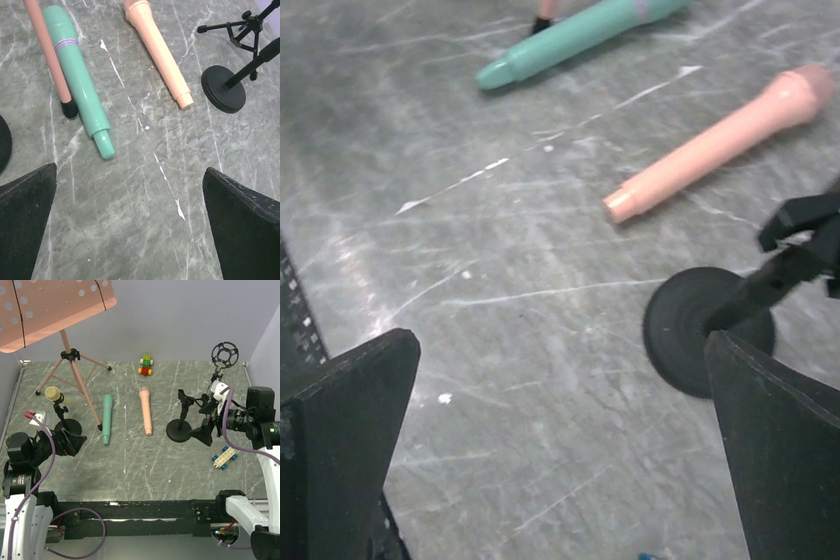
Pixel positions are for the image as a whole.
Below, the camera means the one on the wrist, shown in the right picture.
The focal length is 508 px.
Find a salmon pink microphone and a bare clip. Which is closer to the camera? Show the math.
Salmon pink microphone: at (723, 140), depth ≈ 44.3 cm
Bare clip: at (837, 228), depth ≈ 21.7 cm
Comparison: 21.7 < 44.3
Closer to the camera: bare clip
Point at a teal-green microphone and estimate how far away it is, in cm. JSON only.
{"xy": [581, 41], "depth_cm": 48.7}
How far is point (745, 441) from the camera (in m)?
0.114
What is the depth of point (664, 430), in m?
0.407
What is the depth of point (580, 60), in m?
0.509
